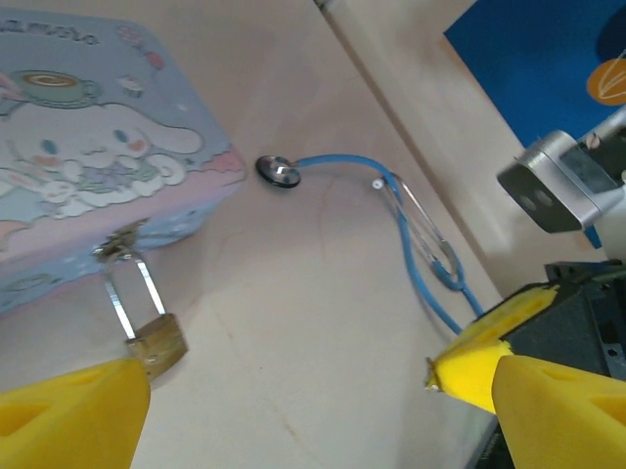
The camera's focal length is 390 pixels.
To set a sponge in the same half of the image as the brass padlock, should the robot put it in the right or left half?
left
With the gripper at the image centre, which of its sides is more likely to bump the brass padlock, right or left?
left
